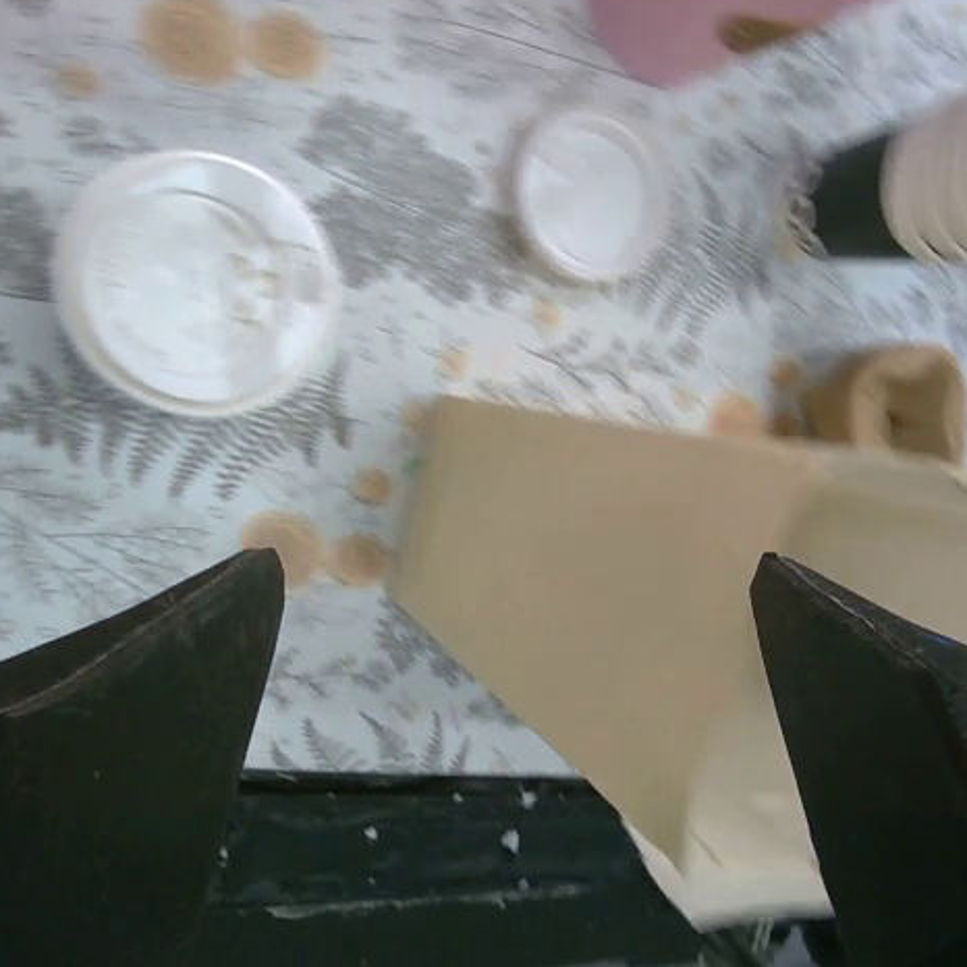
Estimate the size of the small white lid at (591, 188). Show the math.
Actual size ≈ 9.5 cm
Opposite edges: (591, 108), (591, 281)
Apparent size = 281 - 108 = 173 px
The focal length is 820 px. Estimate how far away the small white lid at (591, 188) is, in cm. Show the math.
Depth = focal length × actual size / apparent size = 820 × 9.5 / 173 = 45.0 cm
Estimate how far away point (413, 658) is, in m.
0.447
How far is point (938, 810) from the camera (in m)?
0.085
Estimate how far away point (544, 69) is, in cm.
43.2
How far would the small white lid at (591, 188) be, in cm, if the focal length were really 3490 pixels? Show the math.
Depth = focal length × actual size / apparent size = 3490 × 9.5 / 173 = 191.6 cm
